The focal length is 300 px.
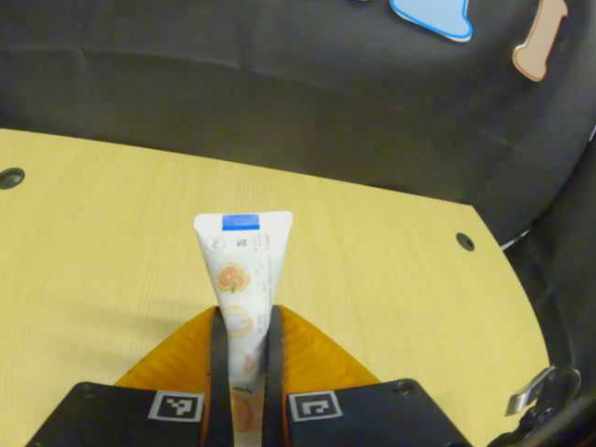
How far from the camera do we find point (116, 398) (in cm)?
6.2

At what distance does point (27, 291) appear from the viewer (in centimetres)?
23.2

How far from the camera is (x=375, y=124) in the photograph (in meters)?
0.564

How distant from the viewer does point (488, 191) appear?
0.739 m

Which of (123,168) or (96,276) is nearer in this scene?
(96,276)

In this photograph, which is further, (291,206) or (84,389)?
(291,206)

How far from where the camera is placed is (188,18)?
0.369 meters

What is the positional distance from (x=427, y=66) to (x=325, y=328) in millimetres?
550

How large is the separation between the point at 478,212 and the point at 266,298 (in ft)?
2.935

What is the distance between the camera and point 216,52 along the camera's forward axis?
1.400 ft

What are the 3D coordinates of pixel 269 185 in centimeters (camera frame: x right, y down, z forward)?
(-5.1, -7.8, 53.4)

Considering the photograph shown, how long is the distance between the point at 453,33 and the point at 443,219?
46.0 cm

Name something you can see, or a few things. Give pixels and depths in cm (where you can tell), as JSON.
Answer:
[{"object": "metal clip", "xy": [534, 390]}, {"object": "white toothpaste tube", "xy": [242, 258], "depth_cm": 12.1}, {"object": "wooden desktop", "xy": [72, 258], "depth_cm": 29.2}]

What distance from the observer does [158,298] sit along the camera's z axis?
0.307m

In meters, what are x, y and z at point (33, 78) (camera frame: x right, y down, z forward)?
(-0.567, -0.348, 0.373)

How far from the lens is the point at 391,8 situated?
0.379 m

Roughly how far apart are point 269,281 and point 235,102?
48.2cm
